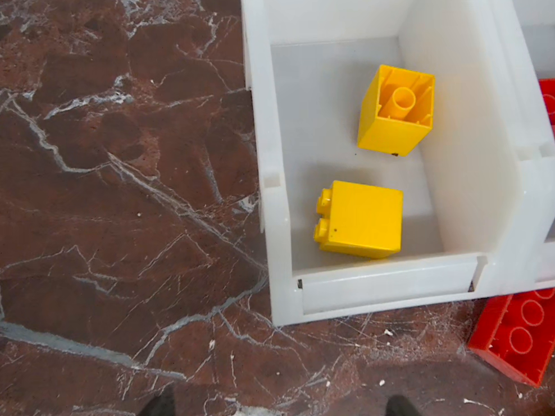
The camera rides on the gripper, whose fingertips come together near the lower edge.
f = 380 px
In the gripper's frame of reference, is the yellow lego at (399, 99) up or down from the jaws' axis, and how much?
Up by 3.9 centimeters
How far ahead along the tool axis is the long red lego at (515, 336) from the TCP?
9.2 centimeters
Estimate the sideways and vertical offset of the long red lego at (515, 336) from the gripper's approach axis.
Right by 13.0 centimeters and down by 6.7 centimeters
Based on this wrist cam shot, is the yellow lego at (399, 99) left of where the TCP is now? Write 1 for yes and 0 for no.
0
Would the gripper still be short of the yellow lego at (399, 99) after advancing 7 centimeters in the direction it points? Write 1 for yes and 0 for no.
1
